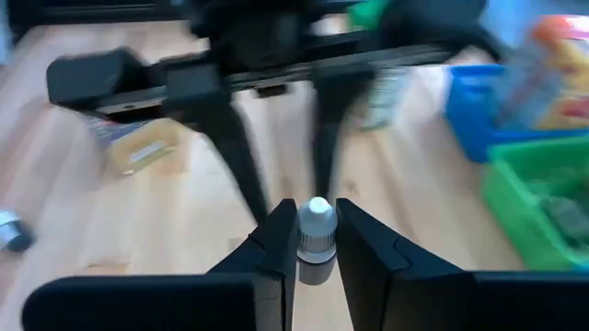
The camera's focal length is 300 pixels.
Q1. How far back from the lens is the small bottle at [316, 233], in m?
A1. 0.094 metres or so.

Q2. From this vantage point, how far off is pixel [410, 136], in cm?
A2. Roughly 36.1 centimetres.

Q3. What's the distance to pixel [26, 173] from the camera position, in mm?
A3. 314 millimetres, roughly.

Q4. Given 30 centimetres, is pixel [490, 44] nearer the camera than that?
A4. no

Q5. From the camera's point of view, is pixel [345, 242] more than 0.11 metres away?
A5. no

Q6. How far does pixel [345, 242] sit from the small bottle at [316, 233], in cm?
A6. The distance is about 1.1 centimetres.

